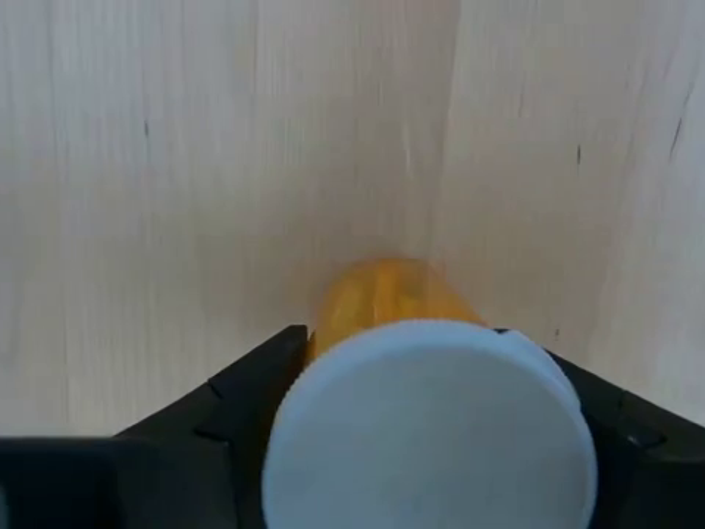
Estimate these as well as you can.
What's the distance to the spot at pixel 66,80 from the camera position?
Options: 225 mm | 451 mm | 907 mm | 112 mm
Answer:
112 mm
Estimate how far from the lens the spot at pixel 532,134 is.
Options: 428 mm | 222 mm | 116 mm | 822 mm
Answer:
116 mm
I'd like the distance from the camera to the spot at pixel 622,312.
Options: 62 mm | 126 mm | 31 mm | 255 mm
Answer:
126 mm
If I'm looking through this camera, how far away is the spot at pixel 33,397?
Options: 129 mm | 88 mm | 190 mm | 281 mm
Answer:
129 mm
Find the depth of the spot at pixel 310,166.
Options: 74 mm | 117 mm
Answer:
117 mm
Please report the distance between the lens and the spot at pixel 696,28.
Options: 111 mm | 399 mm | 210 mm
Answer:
111 mm
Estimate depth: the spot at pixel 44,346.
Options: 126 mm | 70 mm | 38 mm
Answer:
126 mm
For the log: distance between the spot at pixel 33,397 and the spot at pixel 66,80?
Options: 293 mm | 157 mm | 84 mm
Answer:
84 mm
